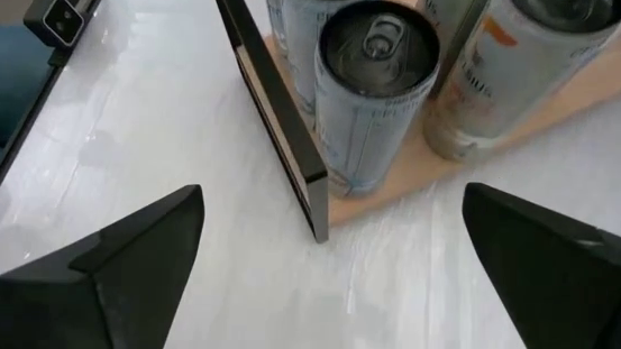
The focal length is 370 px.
You point straight at the can seen at (380, 45) after moving 1.0 inches to the right and 1.6 inches up.
The range from the camera to the can seen at (380, 45) is 6.5 inches.
Judging by the wrist camera, the tool tip reaches alignment with the white canned beverage seen at (562, 0) by moving up.
Relative to the jaws, the side-to-side position of the white canned beverage seen at (562, 0) is 4.4 inches to the right.
From the viewpoint of this photo, the white canned beverage seen at (562, 0) is 6.7 inches away.
